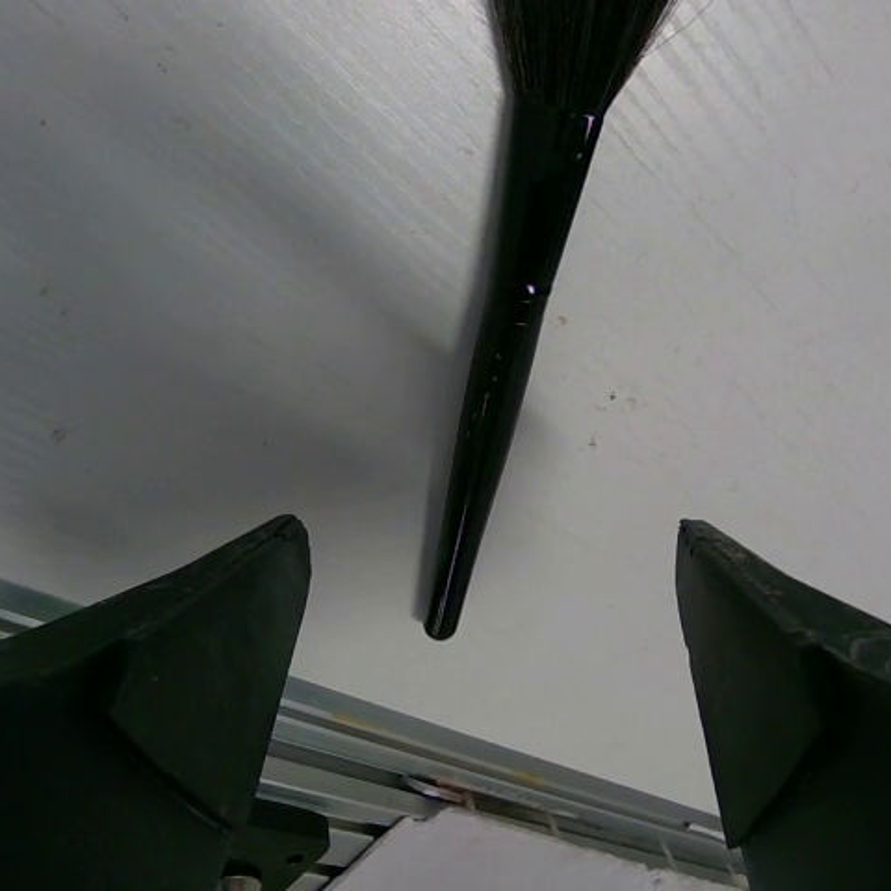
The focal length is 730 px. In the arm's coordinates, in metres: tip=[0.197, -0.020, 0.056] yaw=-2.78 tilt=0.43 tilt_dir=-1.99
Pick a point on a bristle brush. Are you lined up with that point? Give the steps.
Bristle brush: pixel (502, 353)
Where the gripper would land: (438, 418)
Error right in the image ~ 0.014 m
Error up in the image ~ 0.020 m
Image right, in the arm's axes = (cos(yaw), sin(yaw)) = (cos(-2.78), sin(-2.78)) = (-0.935, -0.354)
Image up, in the arm's axes = (-sin(yaw), cos(yaw)) = (0.354, -0.935)
Move = error right * image right + error up * image up = 0.014 * (-0.935, -0.354) + 0.020 * (0.354, -0.935) = (-0.006, -0.024) m
New position = tip + move = (0.197, -0.020) + (-0.006, -0.024) = (0.191, -0.044) m
Distance to move = sqrt((-0.006)**2 + (-0.024)**2) = 0.025 m
Lined up (within 0.02 m)? 0.025 >= 0.02, so no
